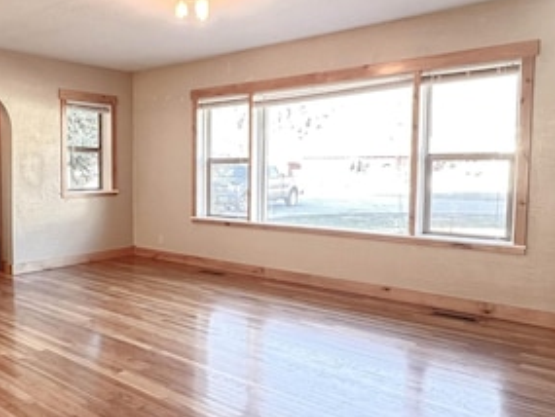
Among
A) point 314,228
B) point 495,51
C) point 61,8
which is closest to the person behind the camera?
point 61,8

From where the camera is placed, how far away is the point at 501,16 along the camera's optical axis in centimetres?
458

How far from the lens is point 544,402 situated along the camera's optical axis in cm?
312

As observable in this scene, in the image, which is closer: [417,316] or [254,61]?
[417,316]

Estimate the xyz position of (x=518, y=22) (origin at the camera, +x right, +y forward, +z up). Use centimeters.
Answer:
(176, 453, 145)

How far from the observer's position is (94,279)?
535 cm

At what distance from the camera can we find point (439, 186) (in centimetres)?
503

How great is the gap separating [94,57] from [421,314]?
4.36m

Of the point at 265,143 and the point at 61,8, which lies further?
the point at 265,143

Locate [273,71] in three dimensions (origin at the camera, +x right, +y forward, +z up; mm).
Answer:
(-114, 5676, 1495)

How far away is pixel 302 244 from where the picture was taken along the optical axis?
18.5 ft

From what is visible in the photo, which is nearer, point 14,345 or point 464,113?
point 14,345

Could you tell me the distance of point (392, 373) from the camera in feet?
11.1

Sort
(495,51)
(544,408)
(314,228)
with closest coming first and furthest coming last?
(544,408), (495,51), (314,228)

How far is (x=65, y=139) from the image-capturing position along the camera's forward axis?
5.83m

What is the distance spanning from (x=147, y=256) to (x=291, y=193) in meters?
2.28

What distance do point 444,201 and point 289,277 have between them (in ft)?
5.59

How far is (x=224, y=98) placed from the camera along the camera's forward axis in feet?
19.8

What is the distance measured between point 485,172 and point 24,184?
459cm

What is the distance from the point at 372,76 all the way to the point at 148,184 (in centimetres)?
316

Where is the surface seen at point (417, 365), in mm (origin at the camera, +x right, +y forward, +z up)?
(807, 3532, -979)

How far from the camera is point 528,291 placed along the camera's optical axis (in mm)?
4636

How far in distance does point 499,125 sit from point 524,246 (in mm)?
987
